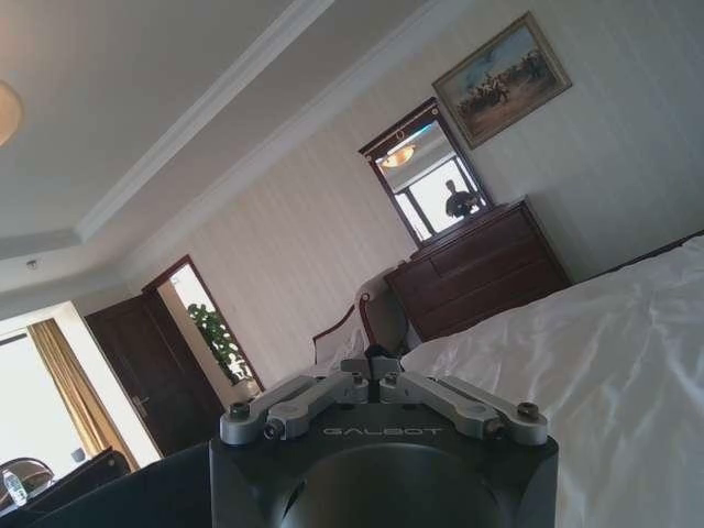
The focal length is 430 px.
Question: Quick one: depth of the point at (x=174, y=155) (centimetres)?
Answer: 327.5 centimetres.

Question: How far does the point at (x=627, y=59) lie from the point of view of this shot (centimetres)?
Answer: 281.1 centimetres.

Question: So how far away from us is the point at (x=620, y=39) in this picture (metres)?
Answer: 2.800 metres.

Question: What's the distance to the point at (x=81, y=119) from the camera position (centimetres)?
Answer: 251.1 centimetres.

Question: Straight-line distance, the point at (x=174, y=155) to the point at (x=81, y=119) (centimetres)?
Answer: 80.2 centimetres.

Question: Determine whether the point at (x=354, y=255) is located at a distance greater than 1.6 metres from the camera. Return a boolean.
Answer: True

